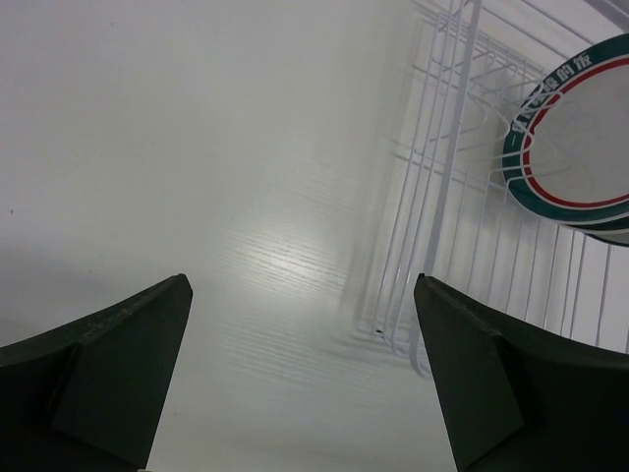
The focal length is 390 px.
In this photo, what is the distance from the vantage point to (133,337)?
0.103 meters

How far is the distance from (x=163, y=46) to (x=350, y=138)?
7.61 inches

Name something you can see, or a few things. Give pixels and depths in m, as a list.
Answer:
- rack (447, 197): 0.442 m
- green-and-red-ringed plate (580, 138): 0.416 m

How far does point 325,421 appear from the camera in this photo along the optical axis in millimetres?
374

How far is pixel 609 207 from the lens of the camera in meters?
0.381

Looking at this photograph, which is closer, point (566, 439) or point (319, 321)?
point (566, 439)

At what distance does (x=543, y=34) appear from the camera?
0.515m

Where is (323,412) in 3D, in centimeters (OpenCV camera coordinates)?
(0.6, 17.2, 37.4)

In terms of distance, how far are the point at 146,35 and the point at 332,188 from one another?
0.708 ft

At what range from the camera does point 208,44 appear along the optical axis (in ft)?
1.158

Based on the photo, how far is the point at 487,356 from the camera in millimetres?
86

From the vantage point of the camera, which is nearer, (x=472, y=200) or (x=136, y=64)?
(x=136, y=64)

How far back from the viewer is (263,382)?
0.355m

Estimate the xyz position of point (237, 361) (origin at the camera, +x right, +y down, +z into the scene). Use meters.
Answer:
(-0.073, 0.113, 0.347)

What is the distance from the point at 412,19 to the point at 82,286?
0.435 m

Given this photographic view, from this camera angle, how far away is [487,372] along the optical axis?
87 mm

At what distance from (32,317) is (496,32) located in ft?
1.911
